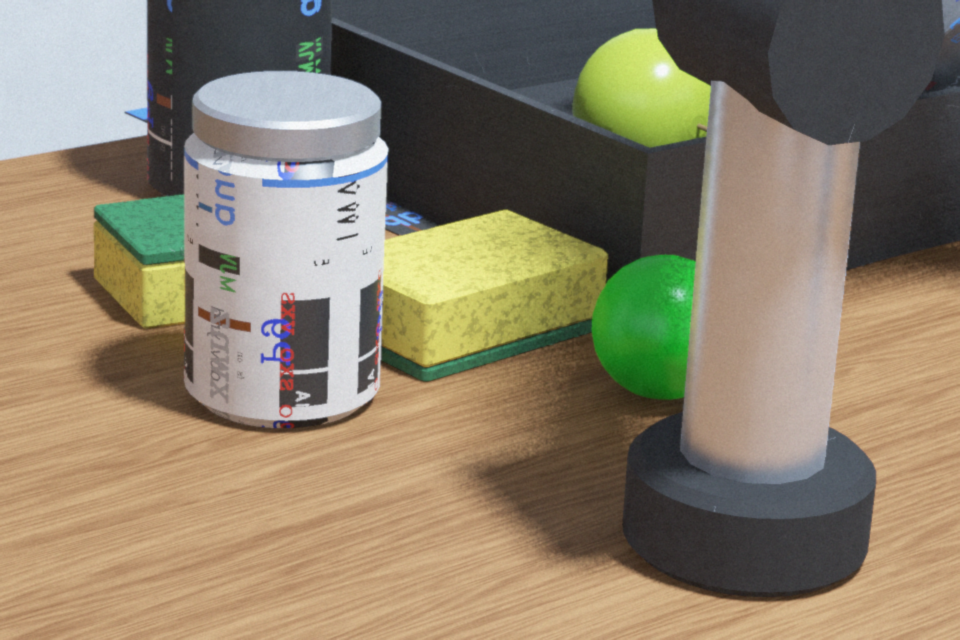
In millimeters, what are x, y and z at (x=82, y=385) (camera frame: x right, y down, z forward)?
(-155, 25, 937)

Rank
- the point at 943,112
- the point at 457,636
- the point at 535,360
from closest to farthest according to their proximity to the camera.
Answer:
the point at 457,636 < the point at 535,360 < the point at 943,112

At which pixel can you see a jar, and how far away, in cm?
[284,248], 87.5 cm

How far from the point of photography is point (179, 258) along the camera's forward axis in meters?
0.986

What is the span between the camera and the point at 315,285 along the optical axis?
88.3 centimetres

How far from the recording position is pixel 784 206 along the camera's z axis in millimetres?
765

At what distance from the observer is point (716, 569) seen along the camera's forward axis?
795mm

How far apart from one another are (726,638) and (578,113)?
0.441 m

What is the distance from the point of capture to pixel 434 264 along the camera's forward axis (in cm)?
97.8

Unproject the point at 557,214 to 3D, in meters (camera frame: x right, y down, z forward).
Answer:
(0.034, -0.046, 1.053)

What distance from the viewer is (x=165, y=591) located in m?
0.785

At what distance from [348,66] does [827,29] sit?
0.464 metres

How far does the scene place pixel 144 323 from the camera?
99.0 centimetres

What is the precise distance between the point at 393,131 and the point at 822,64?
43.2 cm

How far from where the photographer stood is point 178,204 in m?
1.035

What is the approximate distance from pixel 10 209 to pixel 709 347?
17.51 inches

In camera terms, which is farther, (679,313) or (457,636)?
(679,313)

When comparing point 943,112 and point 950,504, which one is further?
point 943,112
